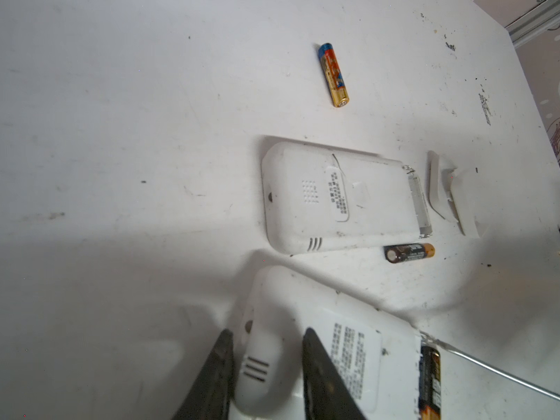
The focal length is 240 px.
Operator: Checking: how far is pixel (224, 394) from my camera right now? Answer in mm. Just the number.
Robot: 76
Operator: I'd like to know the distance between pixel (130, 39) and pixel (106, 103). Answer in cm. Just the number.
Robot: 3.4
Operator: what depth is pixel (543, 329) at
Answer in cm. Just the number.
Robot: 27.0
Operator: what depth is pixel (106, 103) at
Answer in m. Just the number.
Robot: 0.092
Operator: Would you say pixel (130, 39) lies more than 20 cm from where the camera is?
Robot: nope
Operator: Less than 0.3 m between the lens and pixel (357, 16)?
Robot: yep
